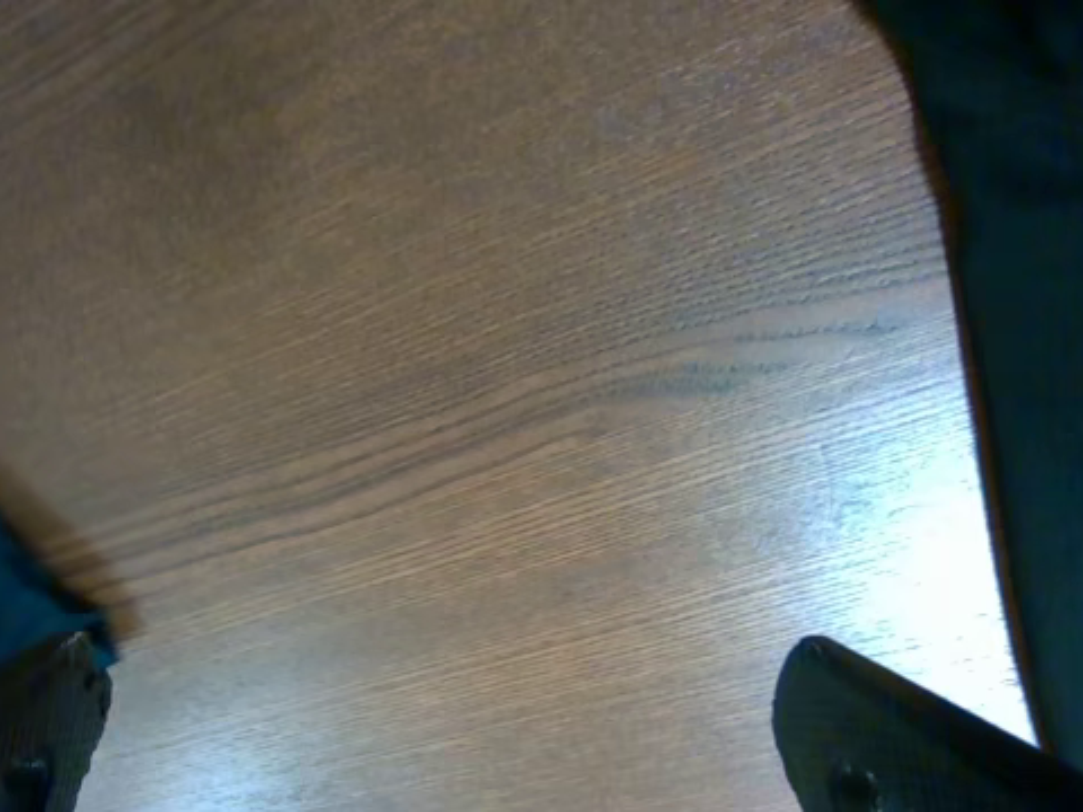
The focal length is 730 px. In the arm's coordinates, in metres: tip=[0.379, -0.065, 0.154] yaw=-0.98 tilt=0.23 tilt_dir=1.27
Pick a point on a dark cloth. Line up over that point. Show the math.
Dark cloth: at (1034, 71)
Going straight down, the gripper lands at: (510, 389)
Gap right in the picture: about 0.140 m
Gap up in the picture: about 0.096 m
Picture right, in the arm's axes = (cos(yaw), sin(yaw)) = (cos(-0.98), sin(-0.98)) = (0.557, -0.830)
Picture up, in the arm's axes = (-sin(yaw), cos(yaw)) = (0.830, 0.557)
Move = gap right * picture right + gap up * picture up = 0.140 * (0.557, -0.830) + 0.096 * (0.830, 0.557) = (0.158, -0.063) m
New position = tip + move = (0.379, -0.065) + (0.158, -0.063) = (0.537, -0.128) m
Distance to move = sqrt(0.158^2 + (-0.063)^2) = 0.170 m
Lined up to begin with (within 0.02 m)? 0.170 >= 0.02, so no
